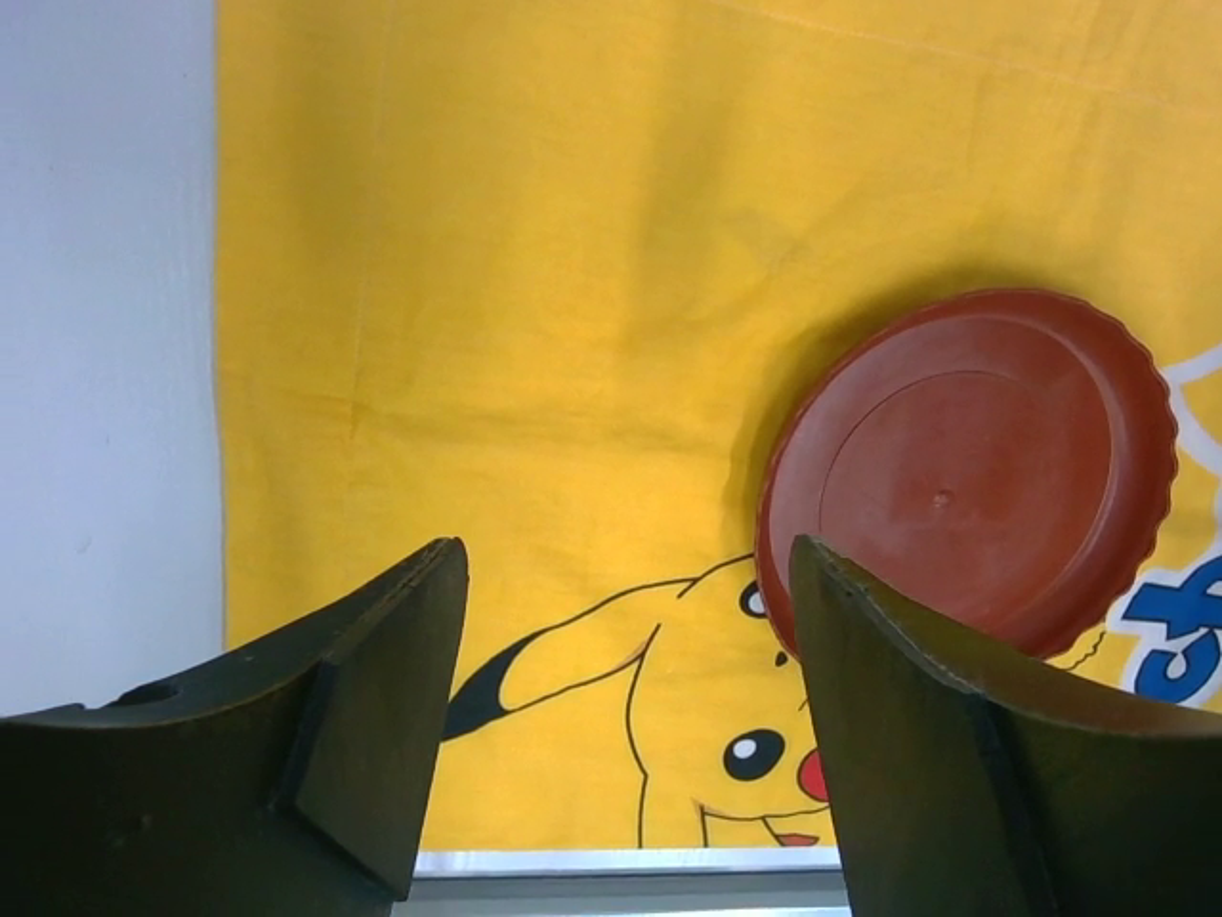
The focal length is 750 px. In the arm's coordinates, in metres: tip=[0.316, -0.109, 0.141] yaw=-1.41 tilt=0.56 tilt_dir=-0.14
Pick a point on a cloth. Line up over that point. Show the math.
Cloth: pixel (548, 247)
Where the gripper would land: (566, 401)
Error right in the image: about -0.005 m
Error up in the image: about 0.053 m
Image right, in the arm's axes = (cos(yaw), sin(yaw)) = (cos(-1.41), sin(-1.41)) = (0.160, -0.987)
Image up, in the arm's axes = (-sin(yaw), cos(yaw)) = (0.987, 0.160)
Move = error right * image right + error up * image up = -0.005 * (0.160, -0.987) + 0.053 * (0.987, 0.160) = (0.052, 0.013) m
Goal = tip + move = (0.316, -0.109) + (0.052, 0.013) = (0.368, -0.096) m
Distance to move = sqrt(0.052^2 + 0.013^2) = 0.054 m
Already lined up (within 0.02 m)? 0.054 >= 0.02, so no
